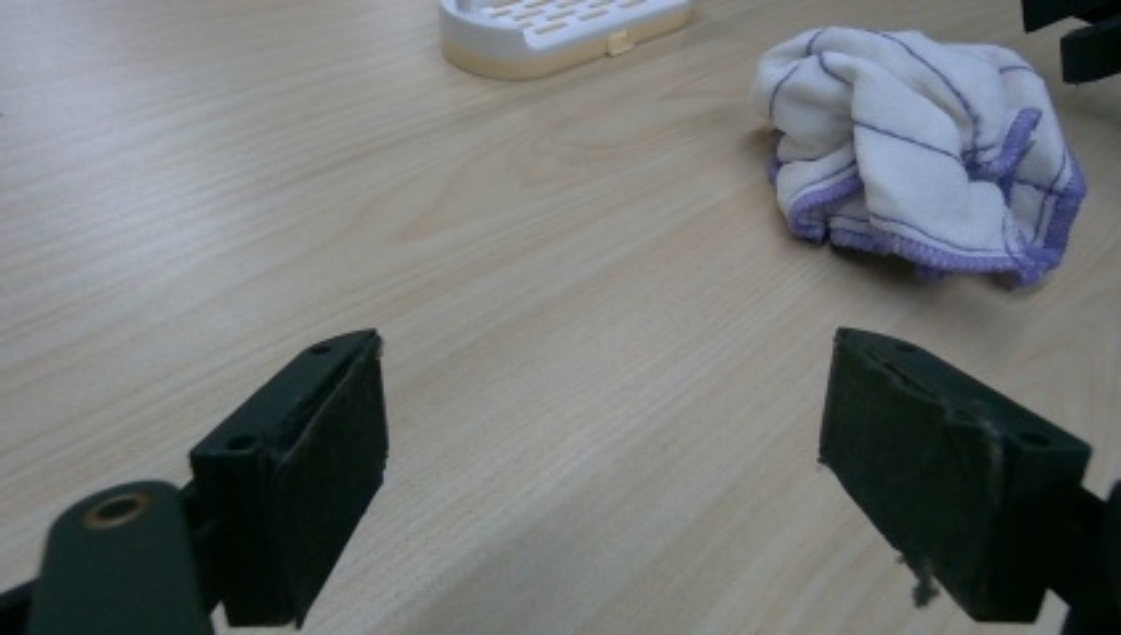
Does the cloth measure wider than 10 cm across?
Answer:
no
